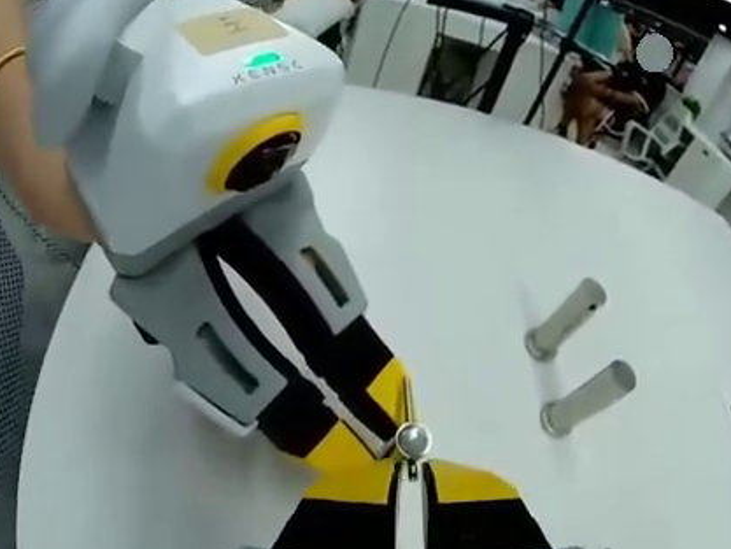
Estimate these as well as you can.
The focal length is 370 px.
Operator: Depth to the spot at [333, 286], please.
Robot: 5.6 inches.
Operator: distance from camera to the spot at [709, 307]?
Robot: 12.9 inches.
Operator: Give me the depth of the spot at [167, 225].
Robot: 3.2 inches.
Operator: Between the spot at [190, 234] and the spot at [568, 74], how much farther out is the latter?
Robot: 60.8 inches.
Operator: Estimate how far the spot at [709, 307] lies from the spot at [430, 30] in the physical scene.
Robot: 68.8 inches.
